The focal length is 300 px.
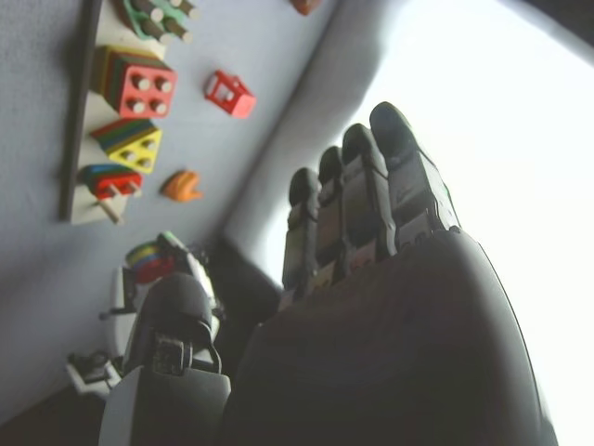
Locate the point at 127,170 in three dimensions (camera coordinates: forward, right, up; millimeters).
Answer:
(287, -178, 58)

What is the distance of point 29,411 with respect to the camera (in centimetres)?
54.2

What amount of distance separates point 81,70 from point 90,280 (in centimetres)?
31.5

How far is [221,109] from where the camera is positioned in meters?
0.368

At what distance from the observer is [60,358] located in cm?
50.3

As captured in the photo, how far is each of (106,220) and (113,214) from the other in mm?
76

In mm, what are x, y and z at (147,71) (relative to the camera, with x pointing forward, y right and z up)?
(197, -110, 106)

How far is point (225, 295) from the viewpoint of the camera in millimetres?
758

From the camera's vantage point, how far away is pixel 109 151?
9.57 inches

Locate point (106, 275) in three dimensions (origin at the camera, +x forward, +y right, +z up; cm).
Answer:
(43.8, -30.4, -6.5)

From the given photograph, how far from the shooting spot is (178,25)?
0.640 ft

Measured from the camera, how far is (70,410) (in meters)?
0.579

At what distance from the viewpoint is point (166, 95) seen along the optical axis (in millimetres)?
214

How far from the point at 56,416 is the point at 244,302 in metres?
0.413

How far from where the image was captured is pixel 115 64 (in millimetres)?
199

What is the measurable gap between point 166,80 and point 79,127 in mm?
93
